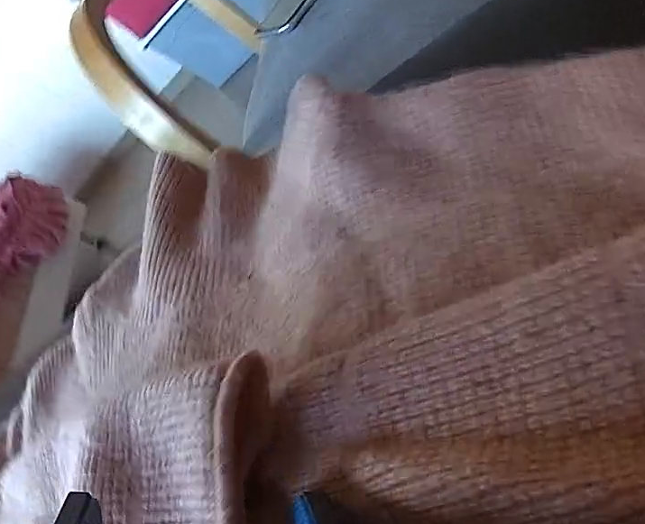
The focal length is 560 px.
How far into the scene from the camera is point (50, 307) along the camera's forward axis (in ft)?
5.392

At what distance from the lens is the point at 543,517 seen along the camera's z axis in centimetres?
9.5

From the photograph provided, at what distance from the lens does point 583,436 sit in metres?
0.100

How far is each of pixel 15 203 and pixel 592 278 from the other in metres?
1.986

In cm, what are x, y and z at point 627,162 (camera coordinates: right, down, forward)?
(7.7, -2.7, 12.2)

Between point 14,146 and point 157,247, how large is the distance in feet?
8.700

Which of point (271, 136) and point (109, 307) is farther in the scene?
point (271, 136)

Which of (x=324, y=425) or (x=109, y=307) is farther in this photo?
(x=109, y=307)

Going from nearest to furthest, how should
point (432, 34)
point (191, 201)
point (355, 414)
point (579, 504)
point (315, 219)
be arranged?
point (579, 504), point (355, 414), point (315, 219), point (191, 201), point (432, 34)

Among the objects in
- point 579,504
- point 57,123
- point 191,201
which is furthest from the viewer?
point 57,123

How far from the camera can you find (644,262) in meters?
0.108

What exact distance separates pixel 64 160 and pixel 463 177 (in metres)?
2.768

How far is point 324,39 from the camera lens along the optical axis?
0.516 metres

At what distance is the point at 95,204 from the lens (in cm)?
247.4

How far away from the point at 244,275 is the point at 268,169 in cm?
7.2

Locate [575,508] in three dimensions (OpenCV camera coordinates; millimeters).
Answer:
(51, 43, 92)

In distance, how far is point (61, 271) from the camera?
177.9 centimetres

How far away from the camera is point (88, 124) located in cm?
245.2

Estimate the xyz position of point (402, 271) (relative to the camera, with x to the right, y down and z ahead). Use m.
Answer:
(0.023, 0.002, 0.158)

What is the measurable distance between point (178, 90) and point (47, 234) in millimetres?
966

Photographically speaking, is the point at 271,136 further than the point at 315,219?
Yes

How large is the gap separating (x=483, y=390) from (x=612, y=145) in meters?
0.071

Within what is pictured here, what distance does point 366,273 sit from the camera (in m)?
0.167
